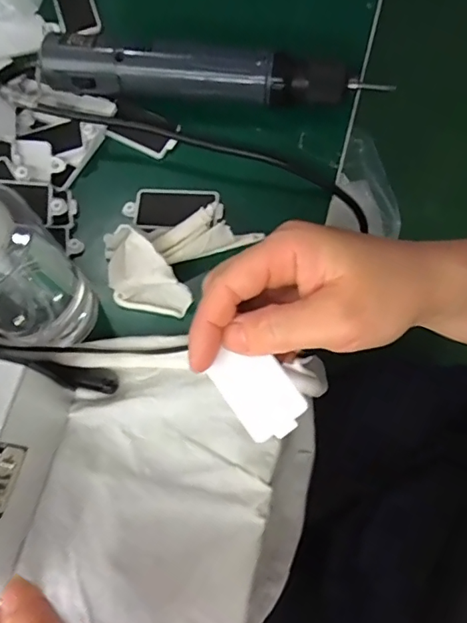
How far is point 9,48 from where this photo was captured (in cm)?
39.9

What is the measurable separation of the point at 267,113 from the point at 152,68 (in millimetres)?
91

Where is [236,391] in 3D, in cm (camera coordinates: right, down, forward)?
(0.2, 4.0, 25.1)

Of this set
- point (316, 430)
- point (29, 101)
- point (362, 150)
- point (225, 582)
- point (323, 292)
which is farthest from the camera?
point (362, 150)

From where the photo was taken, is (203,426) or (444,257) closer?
(444,257)

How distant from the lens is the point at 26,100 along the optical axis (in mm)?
362

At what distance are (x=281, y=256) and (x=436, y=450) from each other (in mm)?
218

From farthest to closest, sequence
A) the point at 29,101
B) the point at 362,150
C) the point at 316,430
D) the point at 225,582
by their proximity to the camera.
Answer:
the point at 362,150 → the point at 316,430 → the point at 29,101 → the point at 225,582

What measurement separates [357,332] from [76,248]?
0.222 metres

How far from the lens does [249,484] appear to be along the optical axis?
1.003ft

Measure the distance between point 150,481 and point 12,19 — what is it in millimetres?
367

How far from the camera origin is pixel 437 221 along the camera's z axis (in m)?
1.110

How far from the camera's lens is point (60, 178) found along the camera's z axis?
0.372 meters

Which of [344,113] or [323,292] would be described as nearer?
[323,292]

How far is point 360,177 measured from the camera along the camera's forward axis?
915mm

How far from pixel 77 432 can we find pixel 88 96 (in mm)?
260

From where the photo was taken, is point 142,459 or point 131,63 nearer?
point 142,459

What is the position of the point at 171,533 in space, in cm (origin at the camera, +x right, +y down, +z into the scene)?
(-3.7, 13.3, 29.8)

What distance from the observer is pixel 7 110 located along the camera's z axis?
0.367 m

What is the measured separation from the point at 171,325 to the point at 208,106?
173 millimetres

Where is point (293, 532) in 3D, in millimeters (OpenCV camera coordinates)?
(46, 172, 388)

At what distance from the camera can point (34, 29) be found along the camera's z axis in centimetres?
40.4

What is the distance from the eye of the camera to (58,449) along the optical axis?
12.36 inches
